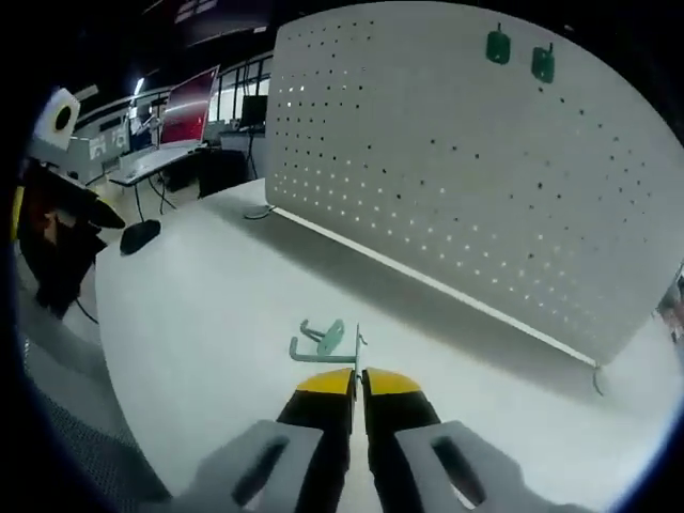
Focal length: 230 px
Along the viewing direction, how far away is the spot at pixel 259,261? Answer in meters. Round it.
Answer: ~0.29 m.
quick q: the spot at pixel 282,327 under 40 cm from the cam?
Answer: Yes.
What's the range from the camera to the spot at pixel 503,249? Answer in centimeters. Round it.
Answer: ~22 cm.
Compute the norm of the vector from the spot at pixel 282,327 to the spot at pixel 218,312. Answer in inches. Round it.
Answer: ~3 in.
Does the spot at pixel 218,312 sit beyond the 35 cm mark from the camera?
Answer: No.
